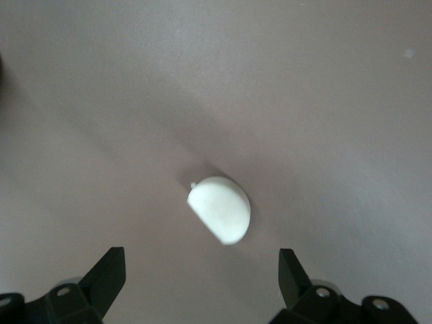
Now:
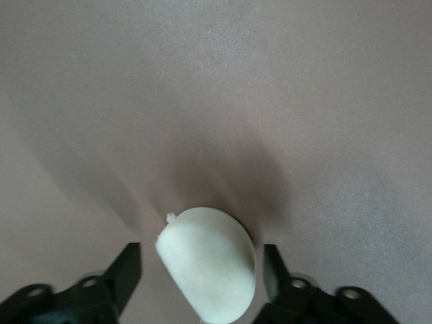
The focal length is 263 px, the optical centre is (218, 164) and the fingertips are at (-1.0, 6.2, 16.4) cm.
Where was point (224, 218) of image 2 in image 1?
[229, 180]
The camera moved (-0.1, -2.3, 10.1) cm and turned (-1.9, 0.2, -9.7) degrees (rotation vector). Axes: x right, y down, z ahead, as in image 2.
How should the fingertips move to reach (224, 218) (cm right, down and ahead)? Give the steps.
Match in image 1: (229, 180)
Lens distortion: small
Without the rotation = (229, 180) rotated by (1.9, -0.2, 9.7) degrees = (226, 173)
Disparity in y = 173 - 218 = -45 px
Pixels from centre = 173 - 164 = 9 px
Depth = (focal length × move down - pixels from centre × move ahead) / disparity = (263 × (-2.3) - 9 × 10.1) / (-45) = (-604.9 - 90.9) / (-45) = -695.8 / (-45) = 15.5 cm
Right of the camera = (x - centre x) × depth / focal length = (224 - 218) × 15.5 / 263 = 0.4 cm
Down from the camera = (y - centre y) × depth / focal length = (218 - 164) × 15.5 / 263 = 3.2 cm
Offset = (right, down, depth) - fingertips = (0.4, 3.2, 15.5) - (-1.0, 6.2, 16.4) = (1.4, -3.0, -0.9) cm
Would the fingertips close on that exact spot? no
